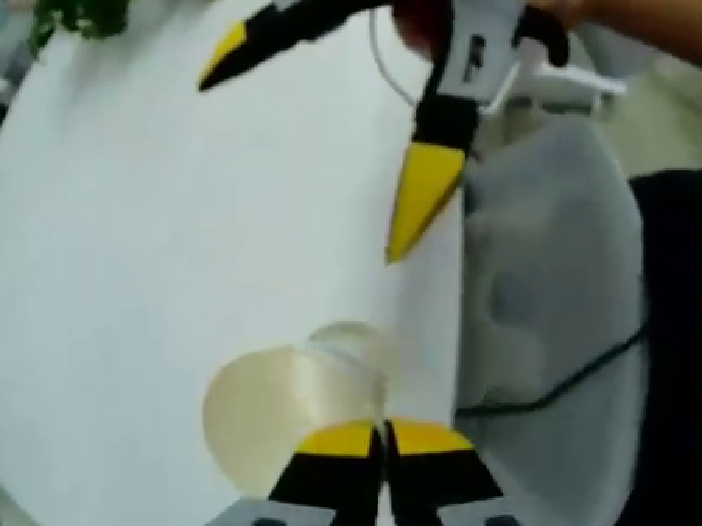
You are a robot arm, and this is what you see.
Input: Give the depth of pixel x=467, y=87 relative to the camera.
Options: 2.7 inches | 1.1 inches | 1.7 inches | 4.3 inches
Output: 4.3 inches
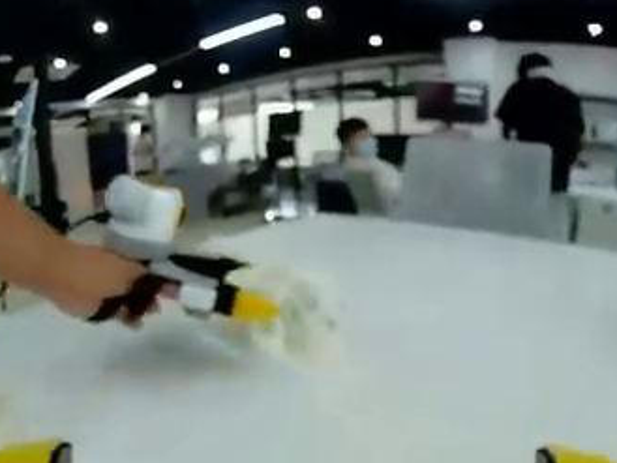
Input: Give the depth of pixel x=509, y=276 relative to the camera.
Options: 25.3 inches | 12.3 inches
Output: 25.3 inches
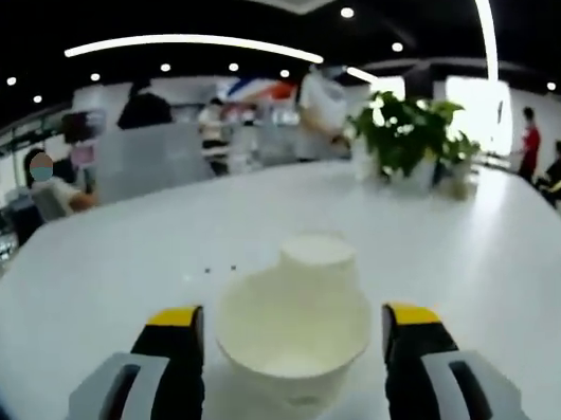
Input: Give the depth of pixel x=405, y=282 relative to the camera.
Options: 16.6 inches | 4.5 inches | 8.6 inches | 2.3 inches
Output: 8.6 inches
